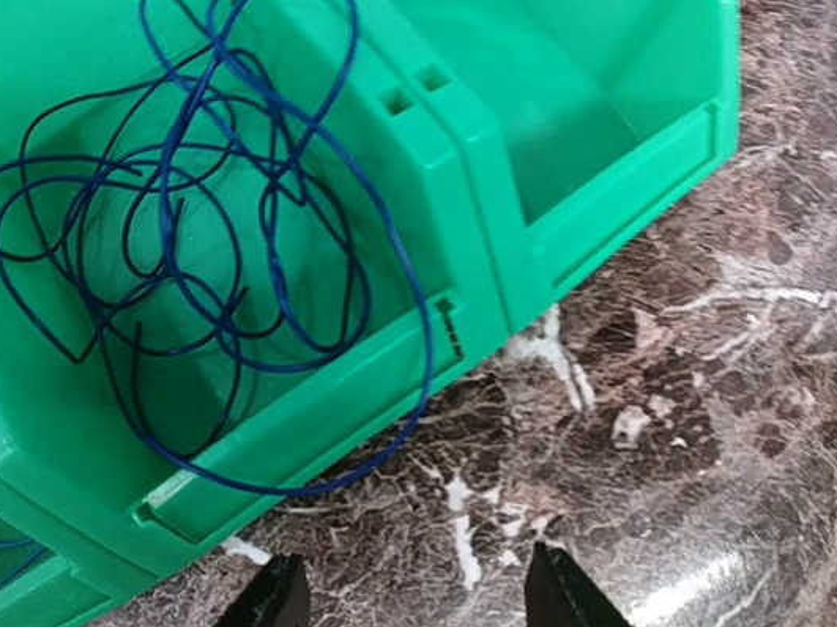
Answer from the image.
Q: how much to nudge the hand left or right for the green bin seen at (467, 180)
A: right 1.1 cm
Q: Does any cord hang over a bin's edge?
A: Yes, a loop of blue cord hangs over the front edge of a bin.
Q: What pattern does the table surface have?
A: It has a brown, marble-like pattern with pale veins and patches.
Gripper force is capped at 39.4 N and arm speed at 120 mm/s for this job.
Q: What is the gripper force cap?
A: 39.4 N
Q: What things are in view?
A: Green plastic bins, tangled blue cords, a brown marbled surface and two dark gripper fingertips are in view.
